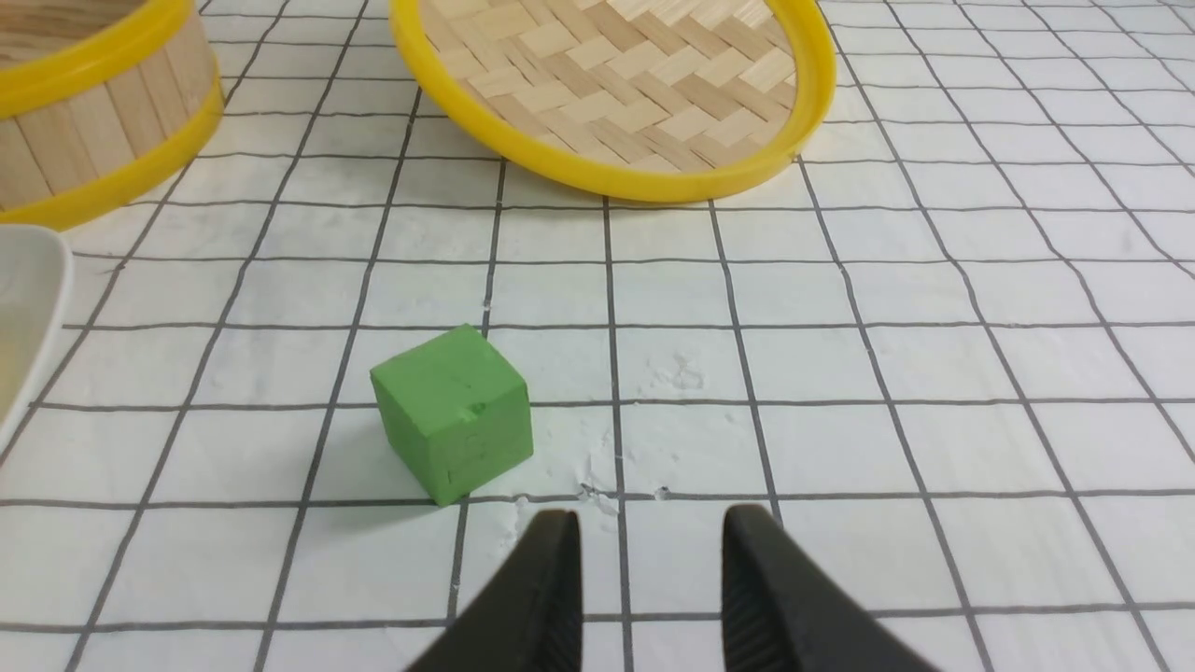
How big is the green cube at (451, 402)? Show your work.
Real size ≈ 4.7 cm
Edges: (417, 346), (496, 476)
Size in the image = √((496 - 417)² + (476 - 346)²) = 152 px
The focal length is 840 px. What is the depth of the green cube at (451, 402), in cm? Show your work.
Depth = focal length × real size / size in the image = 840 × 4.7 / 152 = 26.0 cm
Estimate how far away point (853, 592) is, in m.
0.242
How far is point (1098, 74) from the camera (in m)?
0.498
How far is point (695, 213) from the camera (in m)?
0.381
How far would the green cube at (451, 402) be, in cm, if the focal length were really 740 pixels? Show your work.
Depth = focal length × real size / size in the image = 740 × 4.7 / 152 = 22.9 cm
